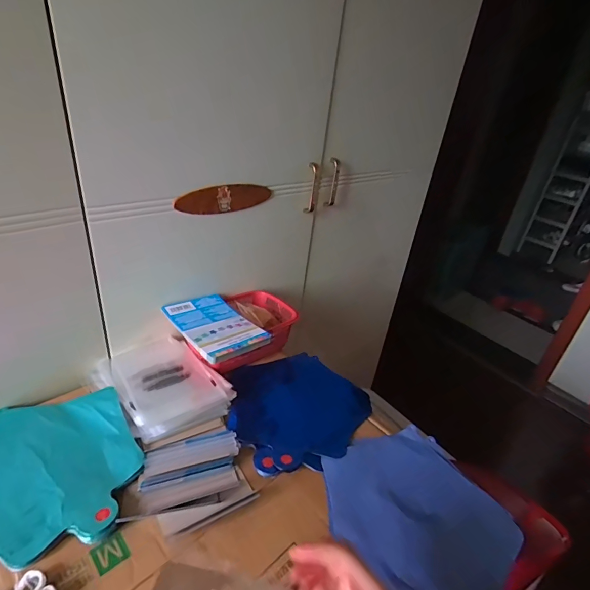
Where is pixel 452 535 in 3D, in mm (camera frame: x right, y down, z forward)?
(199, 304, 486)

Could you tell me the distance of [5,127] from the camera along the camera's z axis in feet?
2.043

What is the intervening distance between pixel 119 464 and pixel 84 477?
4.1cm

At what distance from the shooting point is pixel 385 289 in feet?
4.809

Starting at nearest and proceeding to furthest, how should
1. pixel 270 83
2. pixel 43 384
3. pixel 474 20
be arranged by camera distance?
pixel 43 384 < pixel 270 83 < pixel 474 20

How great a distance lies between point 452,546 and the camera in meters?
0.477

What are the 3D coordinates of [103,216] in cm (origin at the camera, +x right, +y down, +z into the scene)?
(-33.6, -13.7, 67.2)

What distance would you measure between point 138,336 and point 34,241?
23.0 centimetres

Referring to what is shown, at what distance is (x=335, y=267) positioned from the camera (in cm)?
152.0

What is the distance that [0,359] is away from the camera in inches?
23.05

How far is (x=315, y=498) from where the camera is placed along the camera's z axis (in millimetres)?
513

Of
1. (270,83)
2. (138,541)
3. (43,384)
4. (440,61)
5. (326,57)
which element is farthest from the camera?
(440,61)

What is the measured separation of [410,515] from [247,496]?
21.6cm

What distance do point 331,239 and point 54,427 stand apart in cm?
112.2

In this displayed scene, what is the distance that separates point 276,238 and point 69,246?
15.48 inches

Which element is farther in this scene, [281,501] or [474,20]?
[474,20]

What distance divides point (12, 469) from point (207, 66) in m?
0.798

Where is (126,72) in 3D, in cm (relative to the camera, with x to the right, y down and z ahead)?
(-28.7, -37.9, 65.3)

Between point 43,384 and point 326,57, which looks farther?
point 326,57

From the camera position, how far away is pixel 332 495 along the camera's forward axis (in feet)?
1.689

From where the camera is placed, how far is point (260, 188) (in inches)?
28.64

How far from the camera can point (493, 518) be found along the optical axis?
0.509m

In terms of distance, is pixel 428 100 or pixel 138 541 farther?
pixel 428 100
